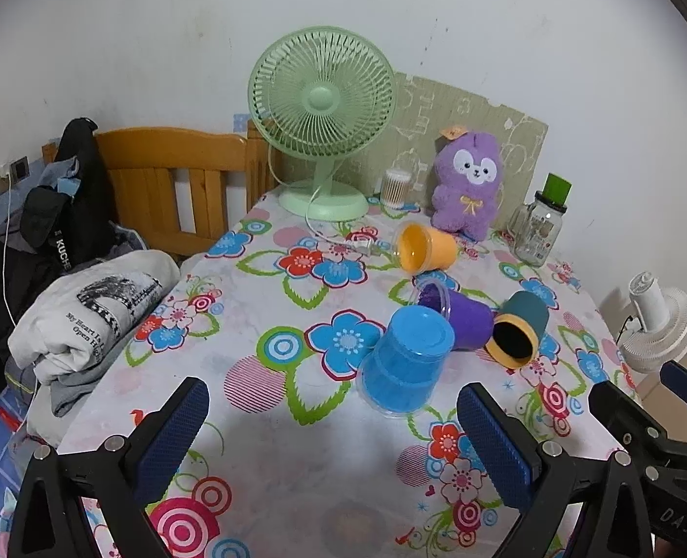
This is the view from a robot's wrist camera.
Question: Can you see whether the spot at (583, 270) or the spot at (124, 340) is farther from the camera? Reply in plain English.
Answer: The spot at (583, 270) is the more distant one.

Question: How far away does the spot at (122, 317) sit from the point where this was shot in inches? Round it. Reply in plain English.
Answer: It's about 15 inches away.

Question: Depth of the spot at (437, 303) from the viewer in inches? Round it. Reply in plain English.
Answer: Maybe 12 inches.

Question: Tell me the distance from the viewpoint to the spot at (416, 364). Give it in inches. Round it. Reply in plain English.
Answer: Roughly 8 inches.

